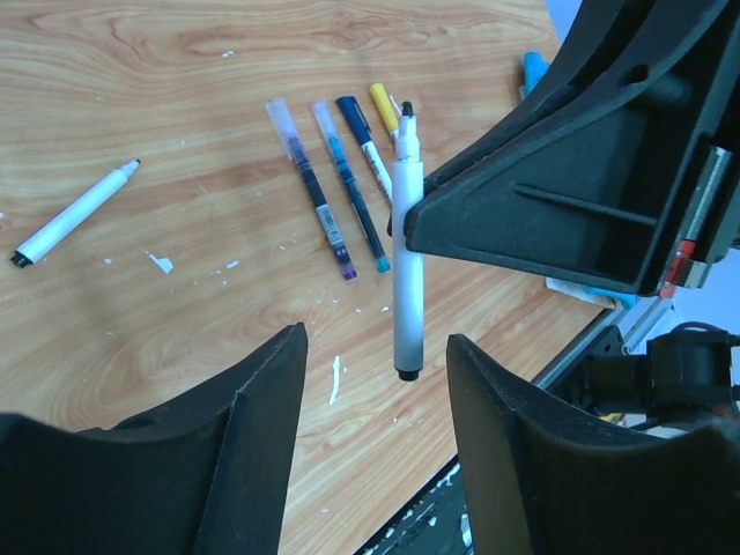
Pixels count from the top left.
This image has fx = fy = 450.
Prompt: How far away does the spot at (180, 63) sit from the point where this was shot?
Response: 29.4 cm.

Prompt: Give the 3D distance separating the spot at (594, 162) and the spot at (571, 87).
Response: 2.8 cm.

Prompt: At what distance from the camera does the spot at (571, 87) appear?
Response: 14.7 cm.

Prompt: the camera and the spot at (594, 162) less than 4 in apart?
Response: No.

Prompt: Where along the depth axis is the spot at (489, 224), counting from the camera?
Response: 13.4 cm.

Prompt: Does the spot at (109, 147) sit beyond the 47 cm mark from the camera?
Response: No.

